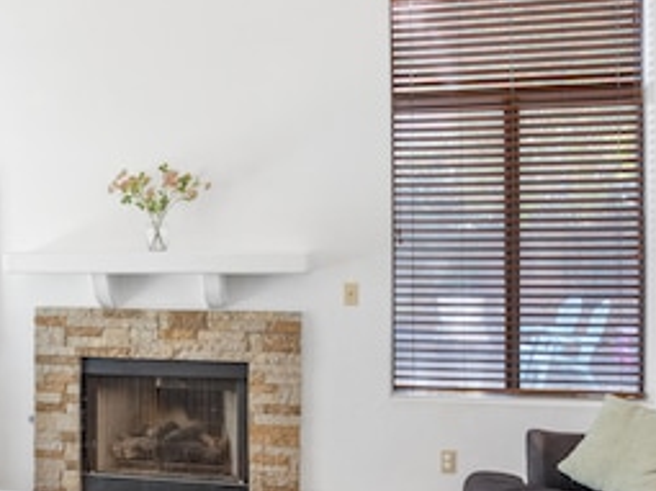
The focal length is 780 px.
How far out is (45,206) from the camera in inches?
155

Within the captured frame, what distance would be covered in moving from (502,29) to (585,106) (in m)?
0.52

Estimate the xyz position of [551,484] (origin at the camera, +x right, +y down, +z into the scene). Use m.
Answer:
(0.79, 0.89, 3.12)

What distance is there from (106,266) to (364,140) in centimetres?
137

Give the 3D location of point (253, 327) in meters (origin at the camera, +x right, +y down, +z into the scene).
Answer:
(-0.38, 0.40, 3.79)

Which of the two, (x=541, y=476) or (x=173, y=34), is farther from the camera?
(x=173, y=34)

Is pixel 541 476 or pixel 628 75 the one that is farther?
pixel 628 75

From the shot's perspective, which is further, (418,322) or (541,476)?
(418,322)

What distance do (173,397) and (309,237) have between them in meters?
1.07

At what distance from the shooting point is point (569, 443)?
3199mm

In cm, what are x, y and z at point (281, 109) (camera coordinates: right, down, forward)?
(-25, -67, 389)

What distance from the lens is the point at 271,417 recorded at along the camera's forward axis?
3785 millimetres

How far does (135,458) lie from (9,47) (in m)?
2.30

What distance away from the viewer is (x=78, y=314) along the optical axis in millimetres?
3815

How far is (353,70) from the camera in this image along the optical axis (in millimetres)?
3888

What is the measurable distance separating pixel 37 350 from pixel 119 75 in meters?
1.49

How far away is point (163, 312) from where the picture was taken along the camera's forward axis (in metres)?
3.80

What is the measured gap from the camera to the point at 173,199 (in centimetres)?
386

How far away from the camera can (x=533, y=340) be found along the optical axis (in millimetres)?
3972

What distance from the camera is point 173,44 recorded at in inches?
154

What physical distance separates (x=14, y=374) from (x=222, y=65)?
1.96 metres
